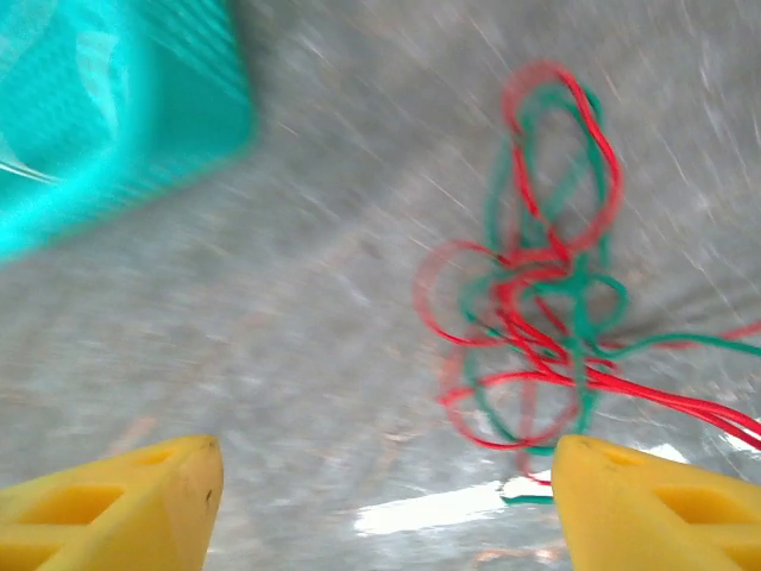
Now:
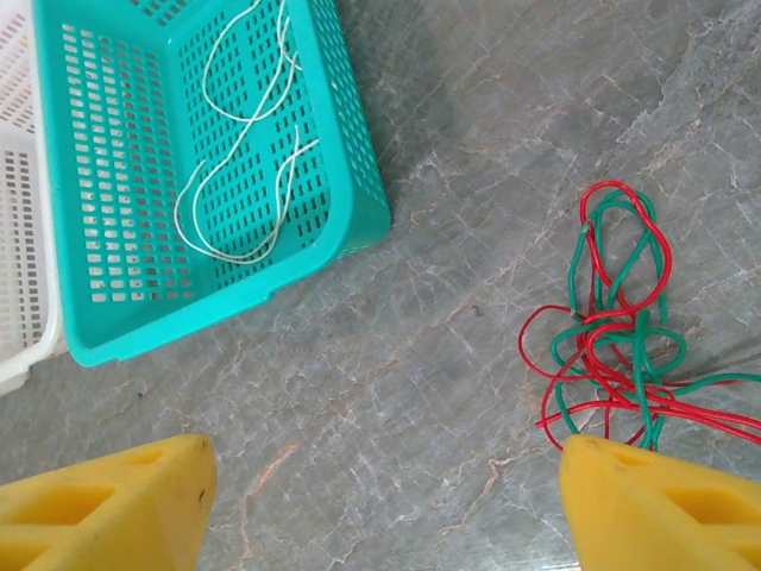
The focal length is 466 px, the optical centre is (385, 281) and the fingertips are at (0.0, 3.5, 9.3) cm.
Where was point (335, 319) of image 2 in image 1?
[191, 260]
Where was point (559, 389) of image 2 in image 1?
[471, 352]
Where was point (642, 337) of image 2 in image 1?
[578, 288]
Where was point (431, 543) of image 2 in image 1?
[318, 530]
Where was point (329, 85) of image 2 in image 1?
out of view
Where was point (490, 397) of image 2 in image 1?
[386, 360]
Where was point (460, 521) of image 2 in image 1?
[352, 505]
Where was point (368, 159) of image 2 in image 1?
[222, 38]
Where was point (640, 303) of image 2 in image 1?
[576, 243]
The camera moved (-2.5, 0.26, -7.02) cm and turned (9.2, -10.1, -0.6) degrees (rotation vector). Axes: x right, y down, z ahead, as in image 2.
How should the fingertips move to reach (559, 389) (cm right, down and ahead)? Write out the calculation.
In image 1: (471, 352)
Lens distortion: small
With the camera's turn undone = (471, 352) rotated by (-9.2, 10.1, 0.6) degrees = (564, 439)
Parallax in y = 439 - 389 = 50 px
Pixels from centre = 439 - 281 = 158 px
Depth = (focal length * move down - pixels from centre * move ahead) / parallax = (466 * 0.26 - 158 * (-7.02)) / 50 = (121.16 - (-1109.16)) / 50 = 1230.32 / 50 = 24.6 cm
Right of the camera = (x - centre x) * depth / focal length = (559 - 385) * 24.6 / 466 = 9.2 cm
Down from the camera = (y - centre y) * depth / focal length = (389 - 281) * 24.6 / 466 = 5.7 cm
Offset = (right, down, depth) - fingertips = (9.2, 5.7, 24.6) - (0.0, 3.5, 9.3) = (9.2, 2.2, 15.3) cm
Between the fingers? no
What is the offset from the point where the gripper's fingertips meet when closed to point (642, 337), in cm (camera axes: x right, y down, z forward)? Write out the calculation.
In image 1: (578, 288)
Lens distortion: small
With the camera's turn undone = (578, 288) rotated by (-9.2, 10.1, 0.6) degrees = (687, 371)
Parallax in x = 687 - 642 = 45 px
Pixels from centre = 687 - 385 = 302 px
Depth = (focal length * move right - pixels from centre * move ahead) / parallax = (466 * (-2.5) - 302 * (-7.02)) / 45 = (-1165 - (-2120.04)) / 45 = 955.04 / 45 = 21.2 cm
Right of the camera ≈ 11.8 cm
Down from the camera ≈ 2.6 cm
Offset = (right, down, depth) - fingertips = (11.8, 2.6, 21.2) - (0.0, 3.5, 9.3) = (11.8, -0.9, 11.9) cm
Between the fingers? no
